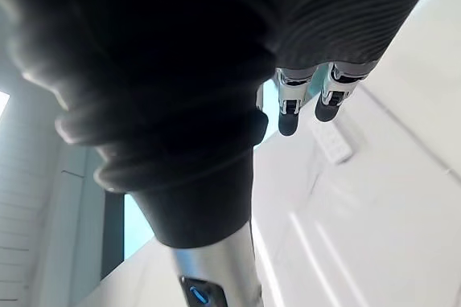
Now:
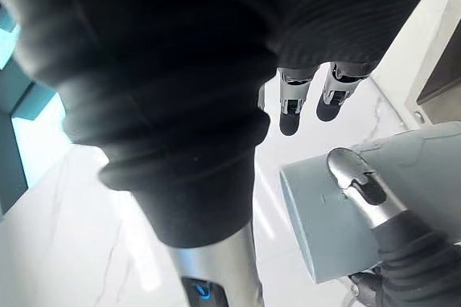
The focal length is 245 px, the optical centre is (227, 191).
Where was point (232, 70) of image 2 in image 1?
on the gripper
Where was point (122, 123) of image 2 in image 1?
on the gripper
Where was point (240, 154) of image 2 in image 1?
on the gripper
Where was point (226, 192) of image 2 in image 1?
on the gripper
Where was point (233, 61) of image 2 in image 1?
on the gripper
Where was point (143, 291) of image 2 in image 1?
out of view
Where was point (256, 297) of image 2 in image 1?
on the gripper
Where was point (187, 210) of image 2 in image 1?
on the gripper
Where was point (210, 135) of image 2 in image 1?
on the gripper
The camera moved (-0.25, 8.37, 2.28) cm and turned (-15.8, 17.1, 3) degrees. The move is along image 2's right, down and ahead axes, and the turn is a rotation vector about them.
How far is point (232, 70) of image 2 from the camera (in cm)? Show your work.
In image 1: it moves with the camera, so can't triangulate
Depth by eye ≈ 4.8 cm
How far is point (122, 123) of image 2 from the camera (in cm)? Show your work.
In image 1: it moves with the camera, so can't triangulate
Depth by eye ≈ 4.6 cm
